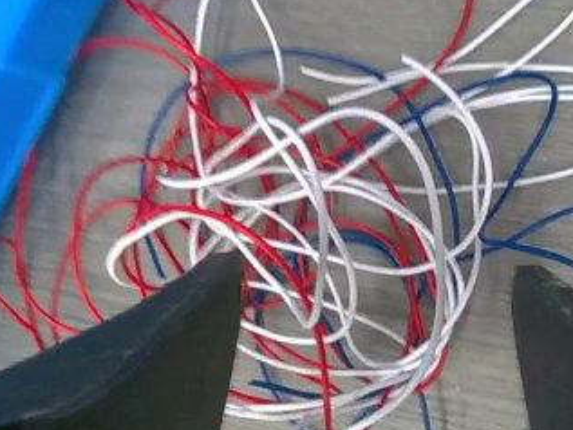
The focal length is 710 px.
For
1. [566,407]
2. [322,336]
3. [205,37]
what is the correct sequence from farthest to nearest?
[205,37] → [322,336] → [566,407]

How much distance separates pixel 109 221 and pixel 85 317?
0.040 m

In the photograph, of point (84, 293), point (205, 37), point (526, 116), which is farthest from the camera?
point (84, 293)

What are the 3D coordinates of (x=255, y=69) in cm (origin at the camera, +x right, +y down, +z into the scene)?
(-1.1, -5.3, 26.0)

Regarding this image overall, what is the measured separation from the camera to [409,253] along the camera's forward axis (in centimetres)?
24.2

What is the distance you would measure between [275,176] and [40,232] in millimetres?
105

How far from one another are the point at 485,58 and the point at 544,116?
0.028m

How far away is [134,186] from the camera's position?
0.926 ft

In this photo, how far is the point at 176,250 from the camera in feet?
0.910

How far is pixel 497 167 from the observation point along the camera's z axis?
0.749ft

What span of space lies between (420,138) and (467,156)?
0.017 metres

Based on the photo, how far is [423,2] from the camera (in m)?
0.234

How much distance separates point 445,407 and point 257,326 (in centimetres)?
7.3

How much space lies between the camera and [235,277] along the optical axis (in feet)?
0.490

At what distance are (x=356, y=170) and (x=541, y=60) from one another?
0.072 m

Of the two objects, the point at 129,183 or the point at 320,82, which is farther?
the point at 129,183

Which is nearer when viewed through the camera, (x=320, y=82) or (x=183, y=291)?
(x=183, y=291)

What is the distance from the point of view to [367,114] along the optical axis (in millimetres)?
225

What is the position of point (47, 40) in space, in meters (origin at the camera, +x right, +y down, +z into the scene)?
(-0.078, -0.058, 0.246)

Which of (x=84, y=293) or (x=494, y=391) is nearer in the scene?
(x=494, y=391)

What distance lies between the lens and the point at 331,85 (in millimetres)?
249

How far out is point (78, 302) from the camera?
0.295 meters

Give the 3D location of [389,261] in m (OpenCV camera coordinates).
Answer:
(0.036, 0.016, 0.245)
